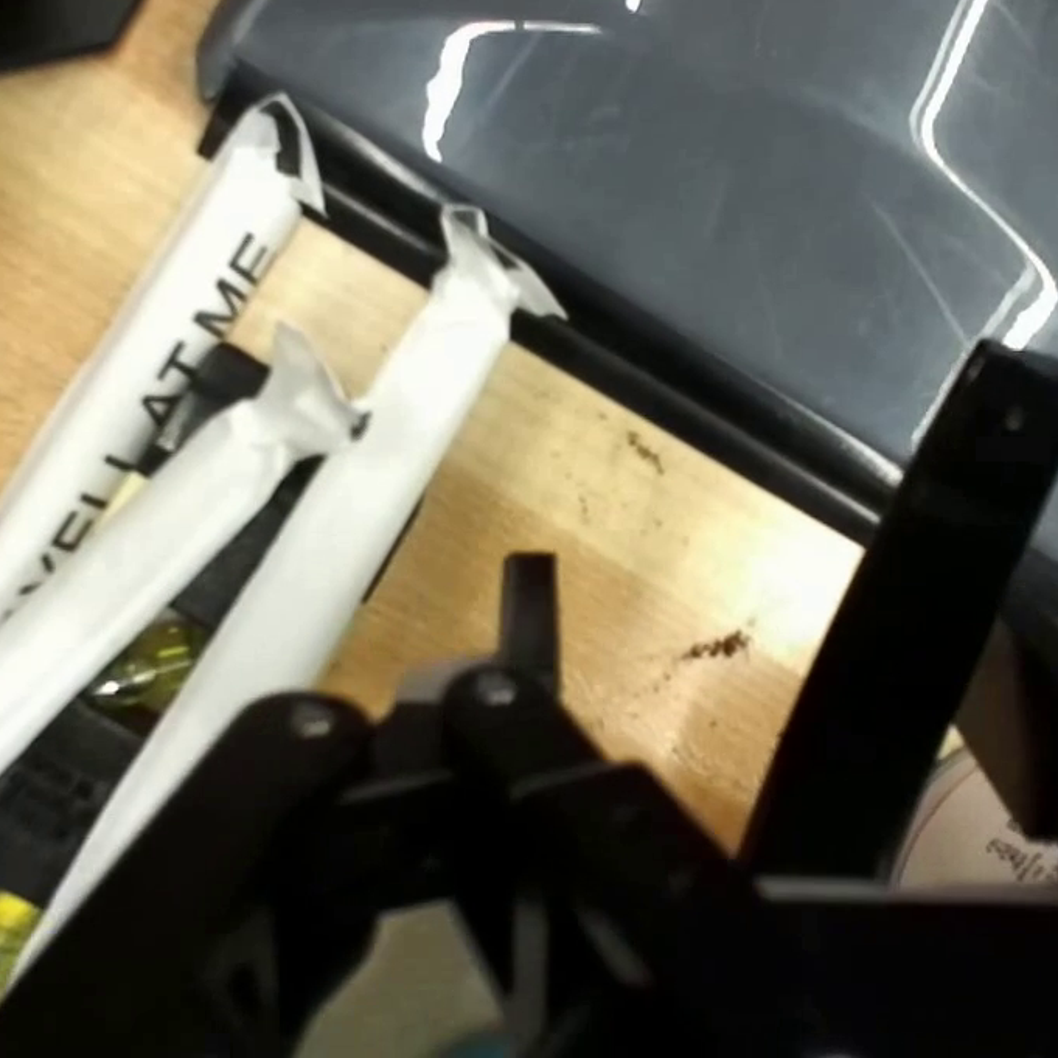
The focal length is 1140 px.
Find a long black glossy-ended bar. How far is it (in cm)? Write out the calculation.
Location: (911, 625)
Edges: (849, 588), (984, 647)
Apparent span = sqrt((984 - 849)^2 + (647 - 588)^2) = 147 px
Real span: about 1.7 cm
Distance from the camera = focal length * real span / apparent span = 1140 * 1.7 / 147 = 13.2 cm
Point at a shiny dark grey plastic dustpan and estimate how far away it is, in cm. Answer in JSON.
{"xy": [678, 159], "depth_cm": 20.2}
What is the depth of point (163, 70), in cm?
19.1
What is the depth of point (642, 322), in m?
0.206
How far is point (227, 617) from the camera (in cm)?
16.6
